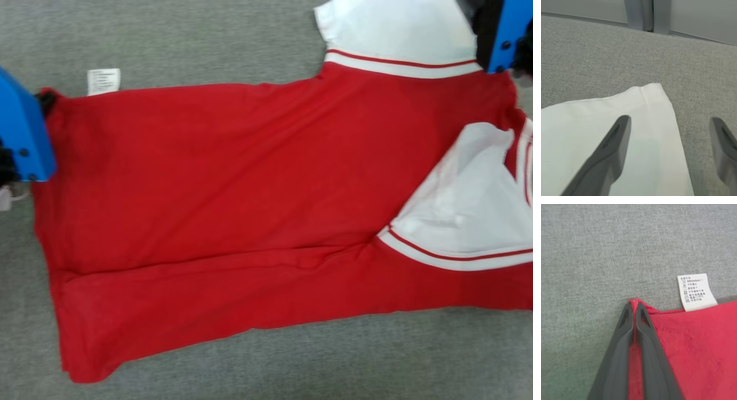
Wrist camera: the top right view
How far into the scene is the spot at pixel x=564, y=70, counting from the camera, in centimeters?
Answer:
19 centimeters
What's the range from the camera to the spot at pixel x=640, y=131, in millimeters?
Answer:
154 millimeters
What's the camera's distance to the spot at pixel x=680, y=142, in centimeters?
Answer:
15 centimeters
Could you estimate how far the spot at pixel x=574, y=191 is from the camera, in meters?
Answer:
0.07 meters
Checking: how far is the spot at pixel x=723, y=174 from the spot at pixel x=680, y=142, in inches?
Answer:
3 inches
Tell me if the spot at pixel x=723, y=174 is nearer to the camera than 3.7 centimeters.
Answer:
no
